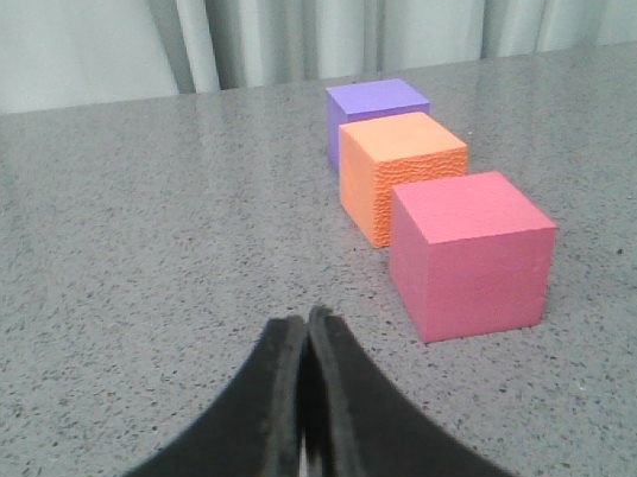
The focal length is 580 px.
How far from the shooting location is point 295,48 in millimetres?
672

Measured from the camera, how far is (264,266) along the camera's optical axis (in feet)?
1.151

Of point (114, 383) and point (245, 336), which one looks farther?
point (245, 336)

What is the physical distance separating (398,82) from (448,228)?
21.5cm

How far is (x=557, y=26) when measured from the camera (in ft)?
2.248

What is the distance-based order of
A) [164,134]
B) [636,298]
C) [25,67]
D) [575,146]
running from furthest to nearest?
[25,67] → [164,134] → [575,146] → [636,298]

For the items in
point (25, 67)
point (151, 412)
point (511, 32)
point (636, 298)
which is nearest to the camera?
point (151, 412)

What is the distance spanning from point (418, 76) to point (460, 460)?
619 millimetres

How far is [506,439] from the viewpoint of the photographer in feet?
0.790

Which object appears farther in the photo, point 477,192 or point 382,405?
point 477,192

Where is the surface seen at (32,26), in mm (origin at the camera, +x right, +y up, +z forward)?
(-285, 212, 574)

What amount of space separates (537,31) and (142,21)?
1.484ft

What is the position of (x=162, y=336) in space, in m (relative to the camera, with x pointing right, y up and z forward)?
(-0.081, -0.051, 0.303)

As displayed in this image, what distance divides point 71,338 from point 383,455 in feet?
0.894

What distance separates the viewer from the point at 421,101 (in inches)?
16.15

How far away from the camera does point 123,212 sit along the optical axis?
416mm

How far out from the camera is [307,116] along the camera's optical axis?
0.558 m

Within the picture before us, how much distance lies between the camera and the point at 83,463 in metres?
0.240

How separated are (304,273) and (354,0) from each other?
40.5 cm

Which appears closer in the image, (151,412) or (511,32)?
(151,412)

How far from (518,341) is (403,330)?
5.5 centimetres

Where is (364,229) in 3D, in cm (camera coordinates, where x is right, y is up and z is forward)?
(2.9, 0.6, 37.3)

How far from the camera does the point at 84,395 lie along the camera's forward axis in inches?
10.65
